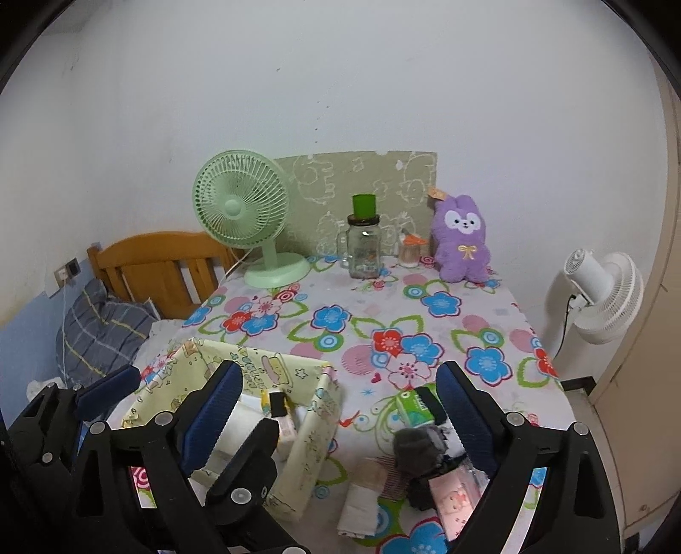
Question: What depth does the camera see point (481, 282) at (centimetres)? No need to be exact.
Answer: 54

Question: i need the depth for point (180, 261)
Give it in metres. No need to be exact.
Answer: 0.81

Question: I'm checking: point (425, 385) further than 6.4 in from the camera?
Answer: yes

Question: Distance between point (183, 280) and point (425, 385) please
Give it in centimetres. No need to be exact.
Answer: 91

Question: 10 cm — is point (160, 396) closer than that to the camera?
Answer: no

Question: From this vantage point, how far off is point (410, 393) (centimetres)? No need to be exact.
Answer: 30

